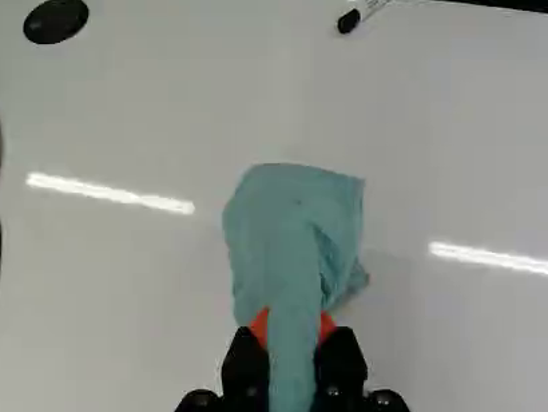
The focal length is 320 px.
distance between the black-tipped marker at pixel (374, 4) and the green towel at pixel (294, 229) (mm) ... 414
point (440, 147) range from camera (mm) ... 351
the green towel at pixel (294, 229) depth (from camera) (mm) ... 147
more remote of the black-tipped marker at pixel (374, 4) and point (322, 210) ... black-tipped marker at pixel (374, 4)
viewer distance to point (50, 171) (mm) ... 373
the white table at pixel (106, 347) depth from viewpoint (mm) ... 278
